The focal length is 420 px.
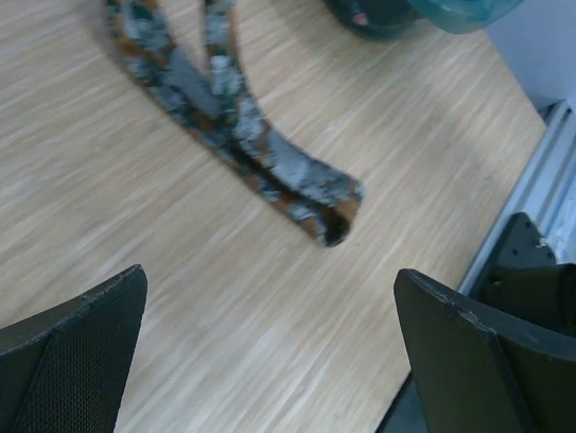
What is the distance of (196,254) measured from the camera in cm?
24.6

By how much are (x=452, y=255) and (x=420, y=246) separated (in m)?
0.039

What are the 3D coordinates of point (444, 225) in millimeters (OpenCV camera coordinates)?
(136, 8, 362)

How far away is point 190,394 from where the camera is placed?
22.5cm

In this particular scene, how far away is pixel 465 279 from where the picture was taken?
358mm

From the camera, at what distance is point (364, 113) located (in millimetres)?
345

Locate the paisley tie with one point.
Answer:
(250, 146)

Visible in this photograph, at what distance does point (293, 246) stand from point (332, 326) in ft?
0.198

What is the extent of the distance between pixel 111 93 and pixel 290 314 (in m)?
0.172

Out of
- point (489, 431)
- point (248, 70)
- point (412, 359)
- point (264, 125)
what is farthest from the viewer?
point (248, 70)

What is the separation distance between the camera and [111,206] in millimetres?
228

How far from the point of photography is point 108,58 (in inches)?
9.73

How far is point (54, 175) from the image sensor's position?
8.56 inches

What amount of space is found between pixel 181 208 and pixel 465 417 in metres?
0.191

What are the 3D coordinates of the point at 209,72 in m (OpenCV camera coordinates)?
(-0.050, -0.091, 0.265)

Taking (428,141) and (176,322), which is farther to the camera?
(428,141)

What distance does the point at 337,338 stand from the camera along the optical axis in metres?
0.281

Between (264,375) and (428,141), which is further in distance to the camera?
(428,141)
